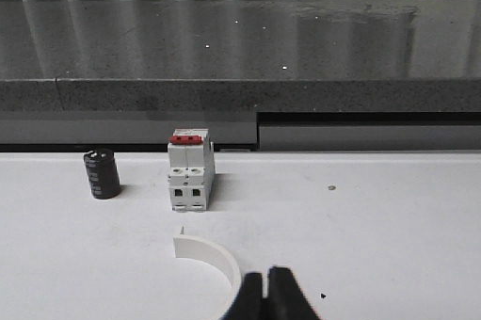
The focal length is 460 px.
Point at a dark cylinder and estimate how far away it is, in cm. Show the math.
Pixel: (99, 161)
Edge pixels: (97, 149), (107, 198)
Span in the image = sqrt((107 - 97)**2 + (198 - 149)**2) = 50 px
True span ~ 5.2 cm
Depth = focal length * true span / span in the image = 460 * 5.2 / 50 = 47.8 cm
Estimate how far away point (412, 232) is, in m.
0.432
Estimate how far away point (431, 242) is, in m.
0.419
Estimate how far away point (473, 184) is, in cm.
50.6
